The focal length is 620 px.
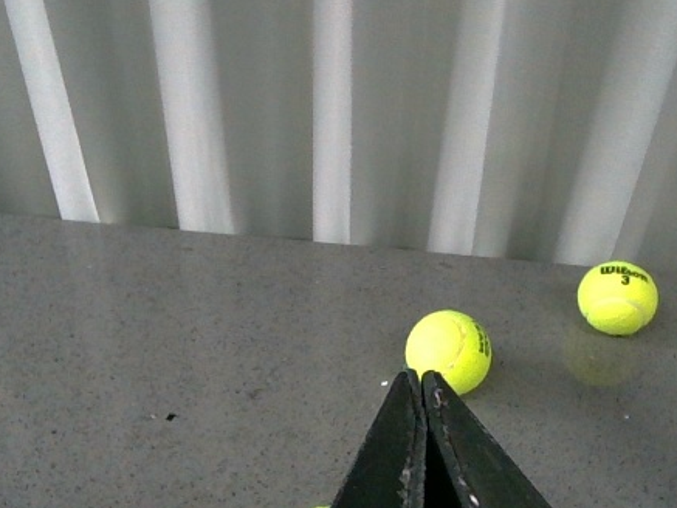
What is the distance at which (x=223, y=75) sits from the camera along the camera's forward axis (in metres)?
0.612

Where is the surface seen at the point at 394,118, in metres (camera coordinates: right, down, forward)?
(0.056, -0.136, 0.625)

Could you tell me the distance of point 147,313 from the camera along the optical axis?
1.877ft

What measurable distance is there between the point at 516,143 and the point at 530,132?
0.017 meters

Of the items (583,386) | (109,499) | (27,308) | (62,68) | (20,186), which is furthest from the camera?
(20,186)

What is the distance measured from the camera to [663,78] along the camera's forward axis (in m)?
0.561

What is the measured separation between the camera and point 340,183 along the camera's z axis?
0.654m

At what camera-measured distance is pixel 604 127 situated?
60.3cm

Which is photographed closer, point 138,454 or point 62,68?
point 138,454

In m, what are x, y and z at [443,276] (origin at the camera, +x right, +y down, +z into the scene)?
(0.112, 0.024, 0.653)

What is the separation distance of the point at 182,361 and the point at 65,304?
0.477ft

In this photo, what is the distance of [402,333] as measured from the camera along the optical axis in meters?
0.562

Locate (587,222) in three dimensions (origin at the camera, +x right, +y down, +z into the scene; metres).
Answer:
(0.266, -0.034, 0.653)

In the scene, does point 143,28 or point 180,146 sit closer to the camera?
point 143,28

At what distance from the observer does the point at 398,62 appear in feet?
1.959

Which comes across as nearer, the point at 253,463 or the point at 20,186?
the point at 253,463

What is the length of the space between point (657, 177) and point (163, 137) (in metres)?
0.520

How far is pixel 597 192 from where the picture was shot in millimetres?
633

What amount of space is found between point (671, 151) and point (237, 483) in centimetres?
51.3

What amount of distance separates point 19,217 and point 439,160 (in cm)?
48.4

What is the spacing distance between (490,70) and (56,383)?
46.3 centimetres

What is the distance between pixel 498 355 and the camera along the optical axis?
541 millimetres

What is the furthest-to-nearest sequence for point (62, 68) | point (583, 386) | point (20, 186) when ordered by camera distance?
point (20, 186)
point (62, 68)
point (583, 386)
